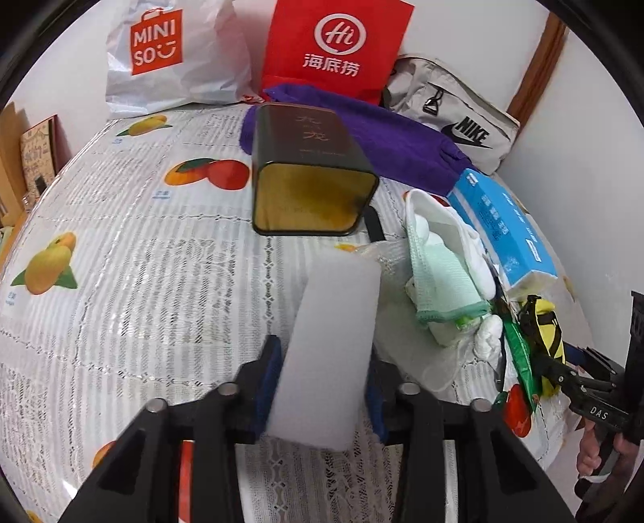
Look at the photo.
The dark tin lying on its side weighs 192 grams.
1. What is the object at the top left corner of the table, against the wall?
It is a white plastic bag with a red Miniso logo.
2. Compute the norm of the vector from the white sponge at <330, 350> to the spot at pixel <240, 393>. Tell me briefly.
Estimated: 0.040 m.
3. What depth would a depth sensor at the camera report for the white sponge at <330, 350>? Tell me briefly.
0.097 m or so.
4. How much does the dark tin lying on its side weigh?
The dark tin weighs 192 grams.
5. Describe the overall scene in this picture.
A black gripper reaches over a cluttered table covered with a fruit-patterned cloth and holds a white block between its jaws. Around it are shopping bags, a dark open tin, a purple cloth, a blue box and a pile of small items. At the right edge, a hand can be seen next to another black device.
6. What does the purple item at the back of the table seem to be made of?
Soft fabric
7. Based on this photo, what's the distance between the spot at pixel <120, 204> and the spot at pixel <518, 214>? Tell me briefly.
Roughly 0.407 m in a straight line.
